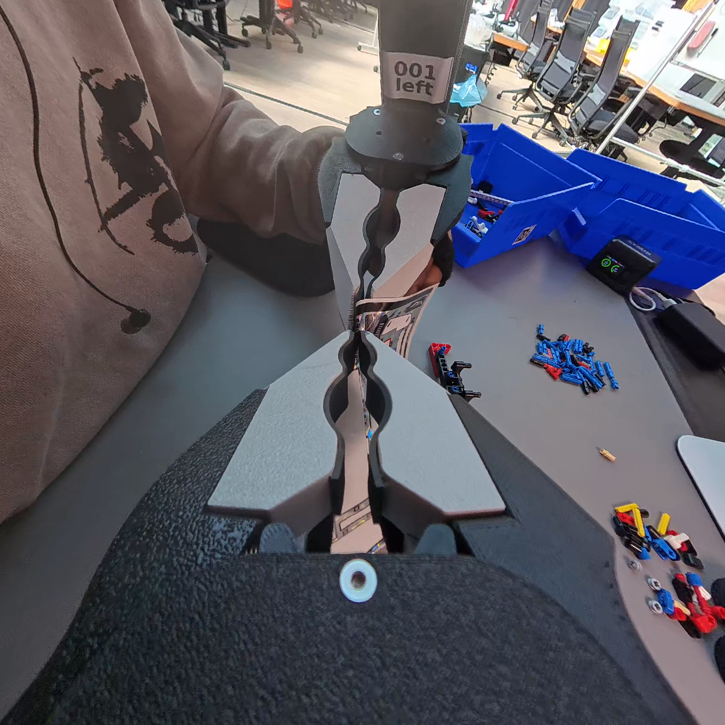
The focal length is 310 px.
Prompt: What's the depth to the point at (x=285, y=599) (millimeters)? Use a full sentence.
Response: In this image, the depth of the point at (x=285, y=599) is roughly 47 mm.

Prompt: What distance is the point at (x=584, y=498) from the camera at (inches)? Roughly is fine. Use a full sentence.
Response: The range from the camera to the point at (x=584, y=498) is 11 in.

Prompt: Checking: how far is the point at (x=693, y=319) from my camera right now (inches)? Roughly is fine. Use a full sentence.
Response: The point at (x=693, y=319) is at a depth of 18 in.

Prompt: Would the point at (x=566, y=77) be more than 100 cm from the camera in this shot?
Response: Yes.

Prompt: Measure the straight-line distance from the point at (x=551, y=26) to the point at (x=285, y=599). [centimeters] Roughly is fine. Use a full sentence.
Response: The vector from the point at (x=551, y=26) to the point at (x=285, y=599) has a length of 662 cm.

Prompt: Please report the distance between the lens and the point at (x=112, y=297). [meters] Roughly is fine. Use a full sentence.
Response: The point at (x=112, y=297) has a depth from the camera of 0.21 m.

